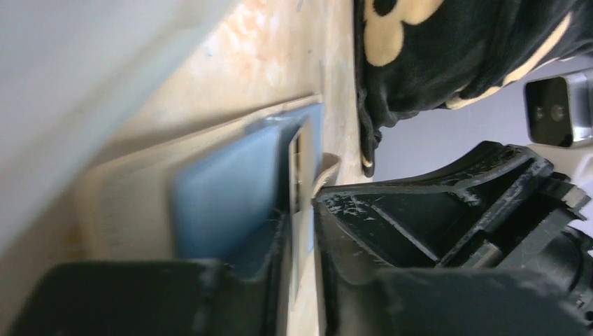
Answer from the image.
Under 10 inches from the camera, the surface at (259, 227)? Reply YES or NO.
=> YES
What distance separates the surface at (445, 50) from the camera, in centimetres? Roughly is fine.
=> Approximately 28 centimetres
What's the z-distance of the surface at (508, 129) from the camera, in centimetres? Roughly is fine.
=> Approximately 55 centimetres
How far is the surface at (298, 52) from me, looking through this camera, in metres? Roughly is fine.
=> Approximately 0.16 metres
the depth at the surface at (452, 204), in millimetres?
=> Approximately 175 millimetres
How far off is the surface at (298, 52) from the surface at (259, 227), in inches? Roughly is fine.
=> Approximately 4 inches
